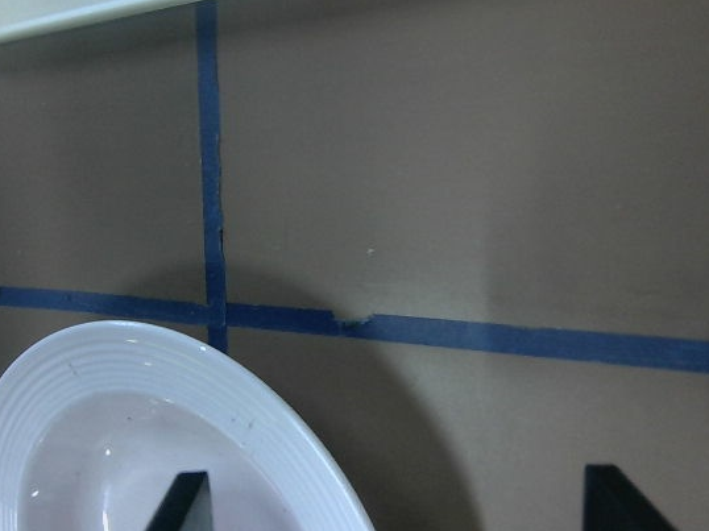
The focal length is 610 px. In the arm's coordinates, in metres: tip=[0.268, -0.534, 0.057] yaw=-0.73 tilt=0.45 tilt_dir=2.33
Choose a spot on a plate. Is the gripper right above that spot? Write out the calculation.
Plate: at (318, 485)
Where the gripper would land: (454, 422)
Offset right in the image ~ -0.037 m
Offset up in the image ~ -0.017 m
Image right, in the arm's axes = (cos(yaw), sin(yaw)) = (cos(-0.73), sin(-0.73)) = (0.745, -0.667)
Image up, in the arm's axes = (-sin(yaw), cos(yaw)) = (0.667, 0.745)
Move = offset right * image right + offset up * image up = -0.037 * (0.745, -0.667) + (-0.017) * (0.667, 0.745) = (-0.039, 0.012) m
Target = tip + move = (0.268, -0.534) + (-0.039, 0.012) = (0.229, -0.522) m
Distance to move = sqrt((-0.039)**2 + 0.012**2) = 0.041 m
Lined up (within 0.02 m)? 0.041 >= 0.02, so no
